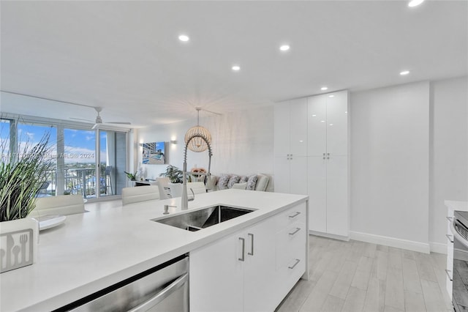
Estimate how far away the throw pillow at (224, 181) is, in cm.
522.7
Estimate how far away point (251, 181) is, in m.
4.648
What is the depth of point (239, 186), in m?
3.873
